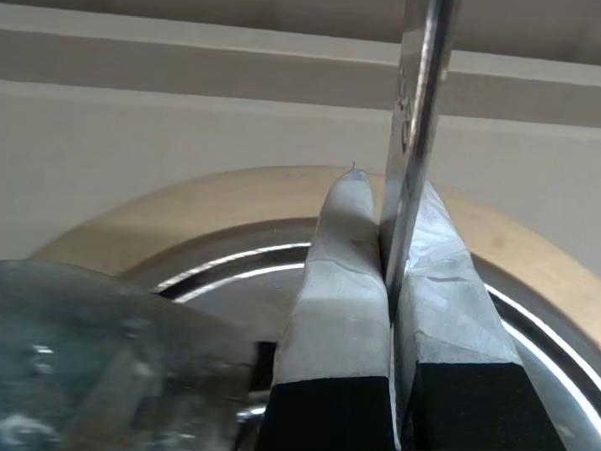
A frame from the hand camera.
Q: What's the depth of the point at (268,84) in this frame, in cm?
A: roughly 27.1 cm
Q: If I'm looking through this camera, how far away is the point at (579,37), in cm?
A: roughly 27.4 cm
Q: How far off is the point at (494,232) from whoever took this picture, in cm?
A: roughly 23.8 cm
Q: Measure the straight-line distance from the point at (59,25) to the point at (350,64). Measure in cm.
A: roughly 13.2 cm
